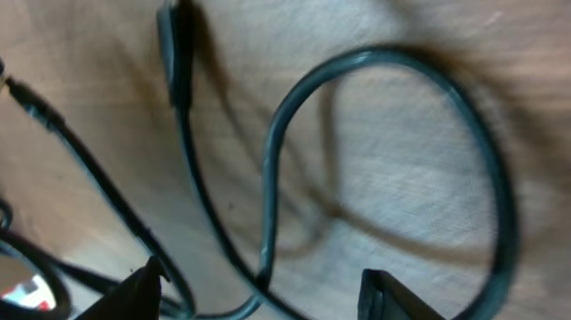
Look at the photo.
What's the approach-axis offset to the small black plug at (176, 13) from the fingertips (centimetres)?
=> About 8.9 centimetres, forward only.
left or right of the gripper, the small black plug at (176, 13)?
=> Left.
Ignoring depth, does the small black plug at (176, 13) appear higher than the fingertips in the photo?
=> Yes.
